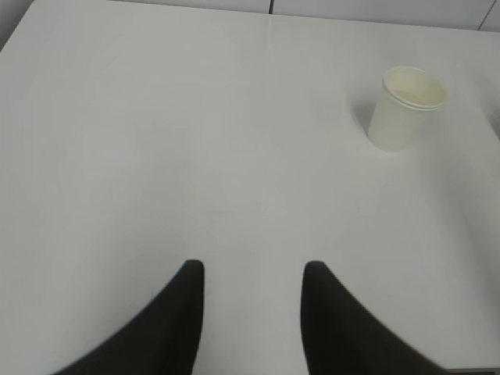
L/R offset to the cup at (405,108) from the tips, in cm? Roughly is fine. Right 17 centimetres
Estimate depth: the cup at (405,108). (in cm) Roughly is fine. Roughly 43 centimetres
